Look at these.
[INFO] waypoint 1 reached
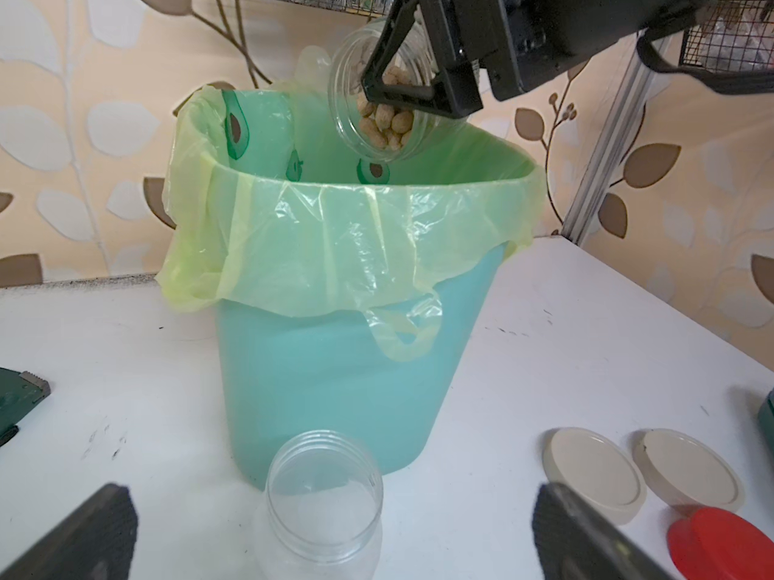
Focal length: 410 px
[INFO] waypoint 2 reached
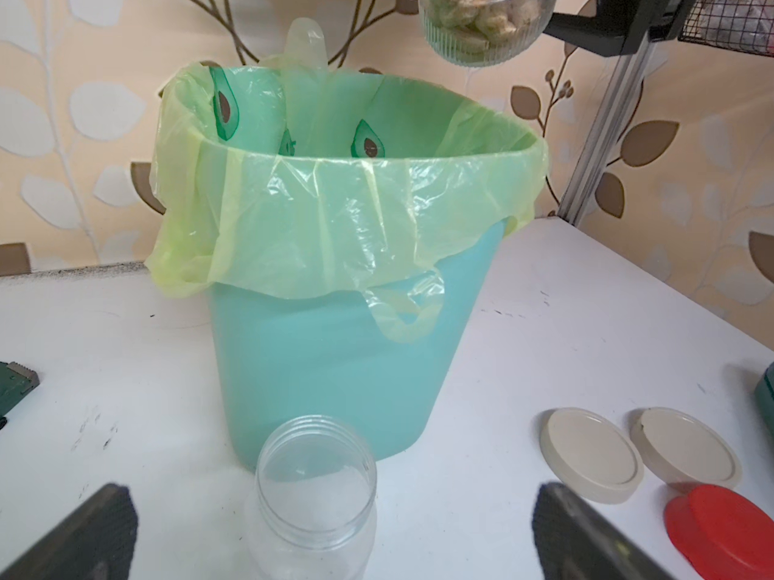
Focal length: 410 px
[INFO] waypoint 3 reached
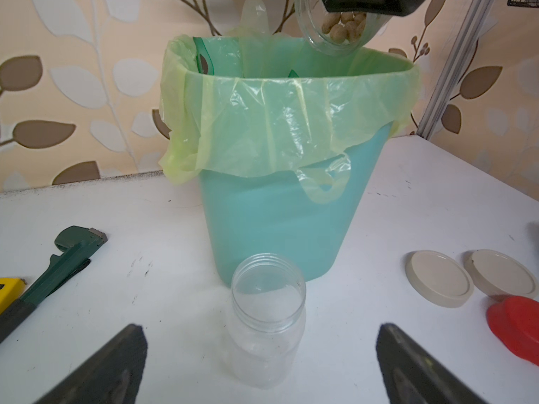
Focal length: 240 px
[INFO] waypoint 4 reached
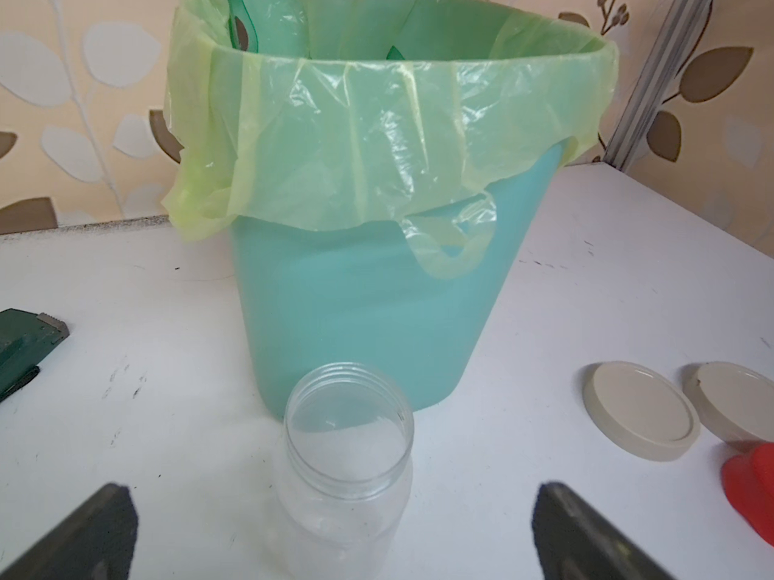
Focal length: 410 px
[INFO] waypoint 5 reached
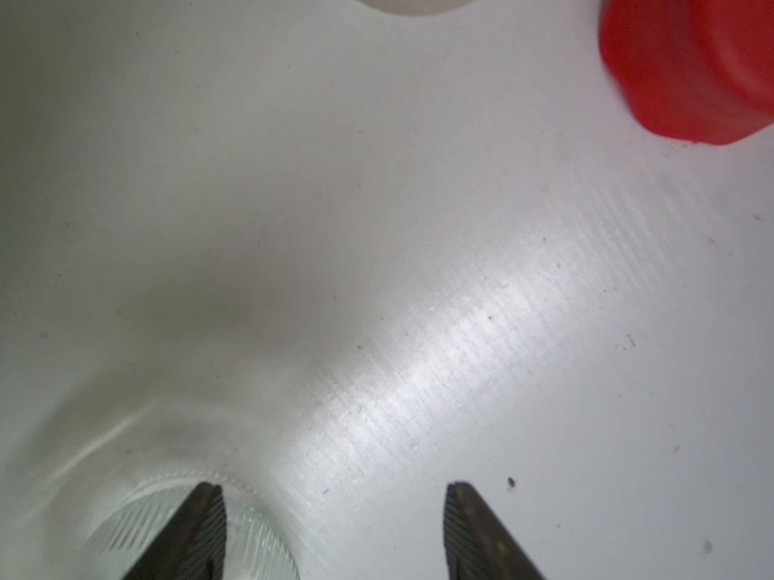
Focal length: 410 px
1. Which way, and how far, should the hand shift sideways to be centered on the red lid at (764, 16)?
10.1 cm right
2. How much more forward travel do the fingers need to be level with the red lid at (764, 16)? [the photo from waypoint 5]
around 4.8 cm
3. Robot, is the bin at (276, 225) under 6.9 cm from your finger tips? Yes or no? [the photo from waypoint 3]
no
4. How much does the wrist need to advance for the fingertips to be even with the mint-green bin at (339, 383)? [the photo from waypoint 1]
around 14.2 cm
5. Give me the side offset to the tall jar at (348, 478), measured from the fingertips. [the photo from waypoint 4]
0.6 cm right
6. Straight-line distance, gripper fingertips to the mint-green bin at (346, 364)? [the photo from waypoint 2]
around 16.1 cm
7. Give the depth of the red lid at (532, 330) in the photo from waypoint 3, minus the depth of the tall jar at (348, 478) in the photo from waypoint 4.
9.0 cm
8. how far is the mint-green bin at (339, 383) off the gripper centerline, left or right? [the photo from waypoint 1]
0.3 cm right
